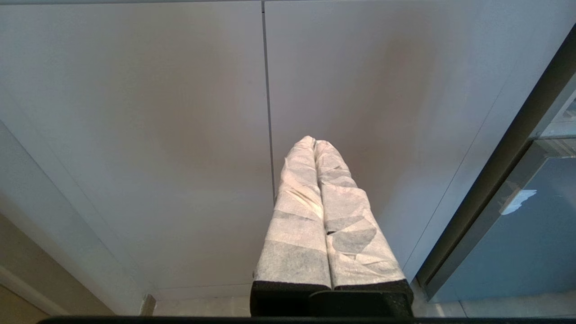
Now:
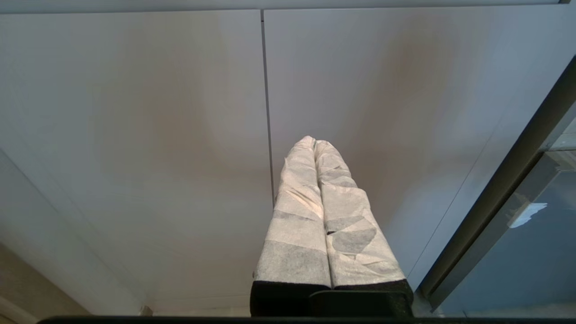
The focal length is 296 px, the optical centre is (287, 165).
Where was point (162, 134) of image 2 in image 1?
[167, 123]
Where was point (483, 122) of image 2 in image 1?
[474, 112]
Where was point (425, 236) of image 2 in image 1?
[420, 225]
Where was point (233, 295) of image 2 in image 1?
[235, 285]
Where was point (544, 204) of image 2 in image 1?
[534, 191]
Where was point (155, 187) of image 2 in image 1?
[159, 176]
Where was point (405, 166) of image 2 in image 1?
[400, 155]
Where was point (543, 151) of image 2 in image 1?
[533, 139]
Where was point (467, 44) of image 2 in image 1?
[457, 35]
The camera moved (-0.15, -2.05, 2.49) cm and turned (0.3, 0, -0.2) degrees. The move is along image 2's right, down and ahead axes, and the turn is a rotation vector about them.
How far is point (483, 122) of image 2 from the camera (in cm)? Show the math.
Match in image 1: (474, 112)
Lens distortion: small
Without the rotation = (474, 112) rotated by (-0.3, 0, 0.2) degrees = (474, 114)
Shift in x = 474 - 483 = -9 px, too small to triangulate
Estimated depth: about 57.1 cm
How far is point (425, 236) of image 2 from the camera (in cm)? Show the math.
Match in image 1: (420, 225)
Lens distortion: small
Without the rotation = (420, 225) rotated by (-0.3, 0, 0.2) degrees = (420, 227)
Shift in y = 227 - 236 = -9 px, too small to triangulate
Estimated depth: about 85.2 cm
